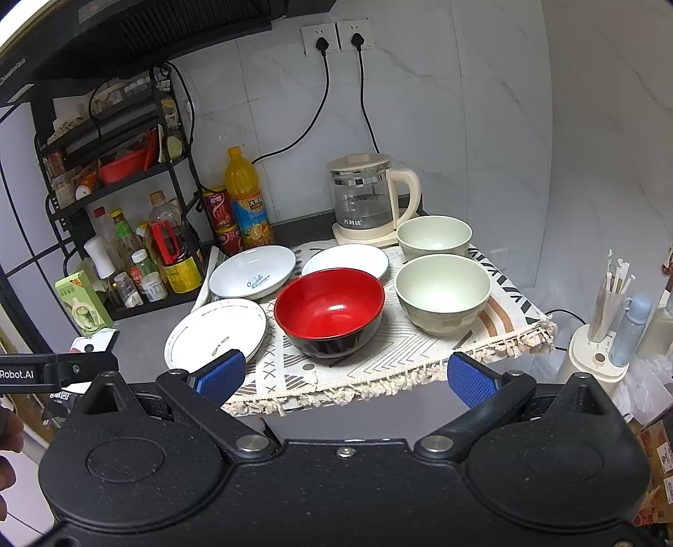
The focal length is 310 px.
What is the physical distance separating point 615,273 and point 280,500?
86.4 cm

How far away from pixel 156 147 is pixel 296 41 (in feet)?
1.369

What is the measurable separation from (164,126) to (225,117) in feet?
0.597

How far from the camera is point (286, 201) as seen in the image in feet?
2.705

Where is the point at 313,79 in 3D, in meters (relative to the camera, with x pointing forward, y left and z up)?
(0.663, 0.083, 0.495)

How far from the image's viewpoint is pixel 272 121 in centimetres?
70.2

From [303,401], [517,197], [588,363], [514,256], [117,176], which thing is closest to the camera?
[303,401]

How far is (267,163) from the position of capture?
75.8 centimetres

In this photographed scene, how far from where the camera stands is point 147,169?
52.6 centimetres

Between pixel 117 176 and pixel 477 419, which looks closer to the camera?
pixel 477 419

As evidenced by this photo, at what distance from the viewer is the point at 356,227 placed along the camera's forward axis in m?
0.703

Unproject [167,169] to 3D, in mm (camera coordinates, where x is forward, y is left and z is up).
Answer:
(545, 371, 226)

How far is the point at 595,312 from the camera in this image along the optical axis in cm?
63.8

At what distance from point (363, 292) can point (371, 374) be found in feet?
0.447

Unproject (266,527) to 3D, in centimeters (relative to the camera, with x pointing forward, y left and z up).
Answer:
(3.5, 1.2, -3.8)

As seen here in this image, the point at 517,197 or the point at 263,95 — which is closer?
the point at 263,95

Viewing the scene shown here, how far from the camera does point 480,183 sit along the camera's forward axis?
912 mm

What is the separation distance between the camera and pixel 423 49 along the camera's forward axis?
66.0 centimetres

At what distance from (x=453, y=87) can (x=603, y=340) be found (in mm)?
834

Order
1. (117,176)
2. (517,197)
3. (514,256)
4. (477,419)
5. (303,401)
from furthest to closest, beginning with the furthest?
(514,256), (517,197), (117,176), (303,401), (477,419)

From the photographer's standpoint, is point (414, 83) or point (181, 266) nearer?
point (181, 266)

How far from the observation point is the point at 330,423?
533 mm

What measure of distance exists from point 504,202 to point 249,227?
832 mm
